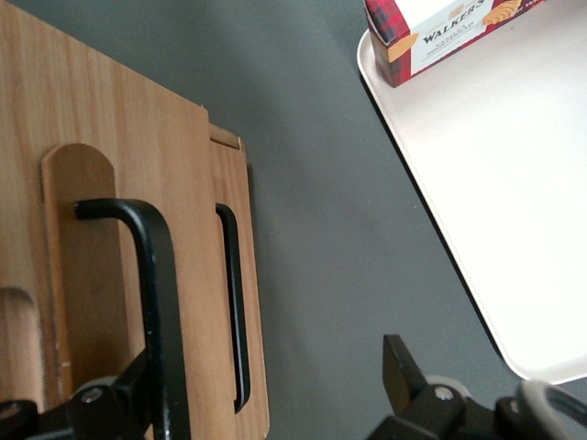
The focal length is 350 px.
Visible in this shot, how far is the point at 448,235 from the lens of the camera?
345 millimetres

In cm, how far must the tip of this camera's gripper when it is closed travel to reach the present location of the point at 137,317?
6.5

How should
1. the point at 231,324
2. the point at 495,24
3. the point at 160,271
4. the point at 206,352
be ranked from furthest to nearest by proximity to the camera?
the point at 495,24 > the point at 231,324 > the point at 206,352 > the point at 160,271

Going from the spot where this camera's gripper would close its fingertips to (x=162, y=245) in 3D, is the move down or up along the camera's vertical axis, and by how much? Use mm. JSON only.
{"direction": "up", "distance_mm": 44}

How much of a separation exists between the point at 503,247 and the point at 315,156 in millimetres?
207

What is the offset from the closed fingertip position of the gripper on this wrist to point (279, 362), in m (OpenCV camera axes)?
(-0.012, 0.111, 0.252)

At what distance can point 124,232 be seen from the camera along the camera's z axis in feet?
0.533

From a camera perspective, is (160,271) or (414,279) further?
(414,279)

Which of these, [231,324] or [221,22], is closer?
[231,324]

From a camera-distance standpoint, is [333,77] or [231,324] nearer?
[231,324]

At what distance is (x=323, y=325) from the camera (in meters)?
0.390

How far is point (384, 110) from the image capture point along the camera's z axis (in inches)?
13.78

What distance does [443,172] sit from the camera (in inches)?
13.56

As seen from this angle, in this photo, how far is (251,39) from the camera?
1.299 ft

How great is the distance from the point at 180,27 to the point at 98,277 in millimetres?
381

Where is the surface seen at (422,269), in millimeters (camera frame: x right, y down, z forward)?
(126, 50, 357)

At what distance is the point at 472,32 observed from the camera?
1.016ft

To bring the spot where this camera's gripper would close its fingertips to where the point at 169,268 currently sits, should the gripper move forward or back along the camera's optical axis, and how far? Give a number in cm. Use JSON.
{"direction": "back", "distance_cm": 2.5}

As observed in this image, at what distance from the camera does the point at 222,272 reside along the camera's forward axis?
10.43 inches

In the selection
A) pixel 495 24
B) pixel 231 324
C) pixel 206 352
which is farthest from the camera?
pixel 495 24

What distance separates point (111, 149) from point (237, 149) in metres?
0.207

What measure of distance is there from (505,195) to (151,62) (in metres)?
0.427

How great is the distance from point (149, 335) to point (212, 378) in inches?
4.34

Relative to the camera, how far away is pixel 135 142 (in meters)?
0.184

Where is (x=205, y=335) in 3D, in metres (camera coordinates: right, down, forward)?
(-0.056, 0.071, 0.216)

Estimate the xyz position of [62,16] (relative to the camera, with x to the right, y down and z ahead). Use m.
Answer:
(-0.315, -0.275, 0.470)

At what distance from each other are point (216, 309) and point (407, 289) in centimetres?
21.1
